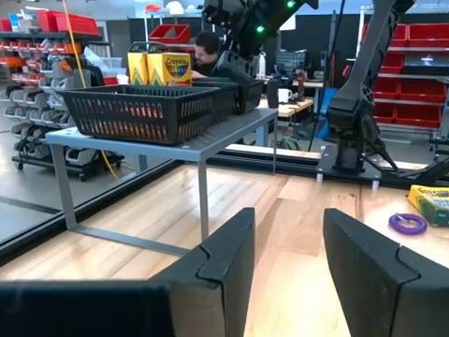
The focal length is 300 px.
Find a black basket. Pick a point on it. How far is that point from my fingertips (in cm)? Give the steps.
Where the fingertips would meet: pixel (291, 224), depth ~ 11.0 cm
Black basket: pixel (160, 115), depth ~ 30.7 cm
Forward = object depth - fingertip depth = 30.7 - 11.0 = 19.7 cm
Right of the fingertips ~ -11.5 cm
Down from the fingertips ~ -7.6 cm
Straight-line distance = sqrt(forward**2 + right**2 + down**2) = sqrt(19.7**2 + (-11.5)**2 + (-7.6)**2) = 24.0 cm
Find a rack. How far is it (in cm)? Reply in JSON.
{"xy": [407, 125], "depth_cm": 369.9}
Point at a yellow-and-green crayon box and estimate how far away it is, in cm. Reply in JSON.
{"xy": [446, 210], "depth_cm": 44.0}
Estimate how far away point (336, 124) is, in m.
0.580
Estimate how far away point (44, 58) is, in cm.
241.1
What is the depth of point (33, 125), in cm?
269.1
